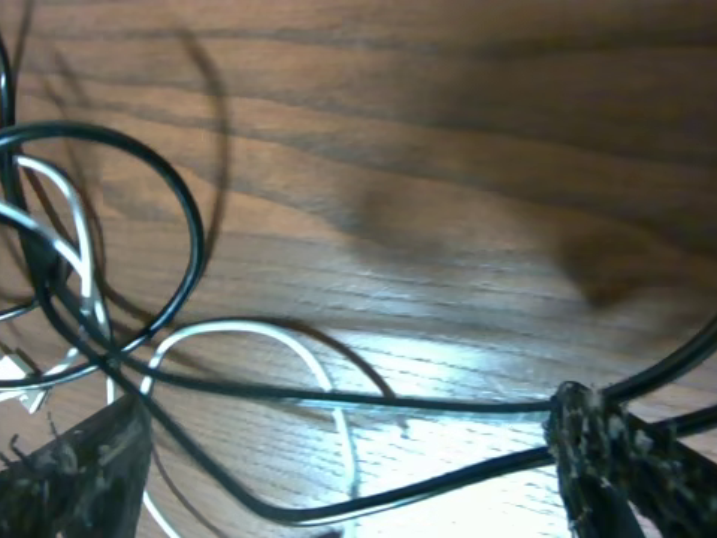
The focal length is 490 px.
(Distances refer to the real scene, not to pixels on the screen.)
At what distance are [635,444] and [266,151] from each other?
0.395 ft

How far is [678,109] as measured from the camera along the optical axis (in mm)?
111

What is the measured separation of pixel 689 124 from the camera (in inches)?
4.38

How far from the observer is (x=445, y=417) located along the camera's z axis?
142 mm

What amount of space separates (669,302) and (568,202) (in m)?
0.033

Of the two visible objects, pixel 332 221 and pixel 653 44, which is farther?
pixel 332 221

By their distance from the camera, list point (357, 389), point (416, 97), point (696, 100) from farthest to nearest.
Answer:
point (357, 389) > point (416, 97) > point (696, 100)

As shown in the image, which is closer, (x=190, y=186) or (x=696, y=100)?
(x=696, y=100)

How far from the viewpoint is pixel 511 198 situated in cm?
12.7

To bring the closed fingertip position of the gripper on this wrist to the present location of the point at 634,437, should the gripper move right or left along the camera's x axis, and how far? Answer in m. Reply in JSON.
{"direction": "right", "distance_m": 0.047}

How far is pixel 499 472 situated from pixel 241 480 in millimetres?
91

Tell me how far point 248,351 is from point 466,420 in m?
0.074

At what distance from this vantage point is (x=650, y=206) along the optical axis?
0.382 ft

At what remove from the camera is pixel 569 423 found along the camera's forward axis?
9.7cm

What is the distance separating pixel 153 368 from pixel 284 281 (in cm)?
6.8

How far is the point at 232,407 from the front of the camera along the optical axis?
0.169m

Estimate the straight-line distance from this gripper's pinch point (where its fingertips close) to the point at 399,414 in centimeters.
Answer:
5.6

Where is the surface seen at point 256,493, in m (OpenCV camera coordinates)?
(-0.037, 0.081, 0.172)

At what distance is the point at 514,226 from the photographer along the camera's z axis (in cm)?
12.7

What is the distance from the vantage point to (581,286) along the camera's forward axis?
0.124 meters

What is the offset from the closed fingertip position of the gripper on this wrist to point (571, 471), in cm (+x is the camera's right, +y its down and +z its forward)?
(4.6, 0.5, 0.2)

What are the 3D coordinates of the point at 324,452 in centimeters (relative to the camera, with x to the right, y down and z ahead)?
(-1.1, 6.0, 15.9)

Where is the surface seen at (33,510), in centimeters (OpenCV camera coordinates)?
(-4.5, 3.4, 6.5)

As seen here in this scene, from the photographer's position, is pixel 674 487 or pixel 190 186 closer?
pixel 674 487

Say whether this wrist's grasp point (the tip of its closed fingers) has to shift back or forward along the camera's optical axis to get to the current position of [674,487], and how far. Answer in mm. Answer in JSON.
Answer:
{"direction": "back", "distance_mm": 27}

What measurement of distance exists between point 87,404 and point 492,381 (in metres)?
0.164

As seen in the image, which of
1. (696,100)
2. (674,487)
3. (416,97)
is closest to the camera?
(674,487)
